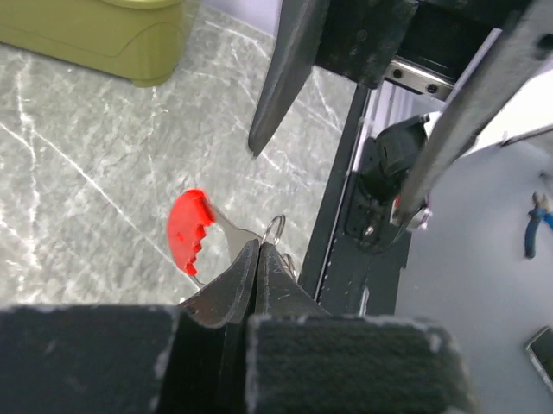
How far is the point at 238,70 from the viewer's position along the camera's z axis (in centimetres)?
59.6

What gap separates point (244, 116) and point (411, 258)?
355mm

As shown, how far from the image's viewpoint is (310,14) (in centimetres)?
13.3

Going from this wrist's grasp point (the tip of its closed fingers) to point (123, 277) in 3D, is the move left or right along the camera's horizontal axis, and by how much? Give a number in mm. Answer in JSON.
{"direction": "left", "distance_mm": 182}

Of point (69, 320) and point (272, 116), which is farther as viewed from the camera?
point (272, 116)

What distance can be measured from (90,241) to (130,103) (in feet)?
0.728

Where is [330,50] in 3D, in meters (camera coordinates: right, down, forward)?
(0.029, -0.085, 0.179)

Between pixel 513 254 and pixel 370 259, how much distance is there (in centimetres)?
29.3

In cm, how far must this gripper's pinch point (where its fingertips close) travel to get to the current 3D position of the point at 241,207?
34.8

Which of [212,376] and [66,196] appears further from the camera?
[66,196]

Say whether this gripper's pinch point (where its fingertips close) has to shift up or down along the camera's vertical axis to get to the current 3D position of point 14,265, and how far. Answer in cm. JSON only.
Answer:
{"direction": "down", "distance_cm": 4.7}

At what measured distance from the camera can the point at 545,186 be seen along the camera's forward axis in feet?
2.269

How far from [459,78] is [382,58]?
41mm

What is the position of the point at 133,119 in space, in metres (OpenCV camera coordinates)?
(-0.212, -0.134, 0.503)

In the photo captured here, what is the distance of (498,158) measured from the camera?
27.07 inches

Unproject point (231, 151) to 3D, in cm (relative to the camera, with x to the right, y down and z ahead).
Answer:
(-6.9, -9.0, 52.6)

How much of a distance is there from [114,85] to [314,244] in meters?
0.390

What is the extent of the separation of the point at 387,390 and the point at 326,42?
0.181 meters

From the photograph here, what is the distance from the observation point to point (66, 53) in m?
0.472

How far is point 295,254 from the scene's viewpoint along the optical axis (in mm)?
488

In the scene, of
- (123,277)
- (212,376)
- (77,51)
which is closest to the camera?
(212,376)

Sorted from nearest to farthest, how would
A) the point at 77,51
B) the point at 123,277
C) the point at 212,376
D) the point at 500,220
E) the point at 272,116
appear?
the point at 212,376 → the point at 272,116 → the point at 123,277 → the point at 77,51 → the point at 500,220

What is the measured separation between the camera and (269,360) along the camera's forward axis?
31mm

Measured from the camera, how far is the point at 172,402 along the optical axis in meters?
0.036

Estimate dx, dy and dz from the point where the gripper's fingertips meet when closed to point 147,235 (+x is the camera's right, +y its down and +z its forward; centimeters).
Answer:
(-16.2, 1.6, 29.3)

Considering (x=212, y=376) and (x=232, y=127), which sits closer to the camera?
(x=212, y=376)

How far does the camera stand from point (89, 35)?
0.430 meters
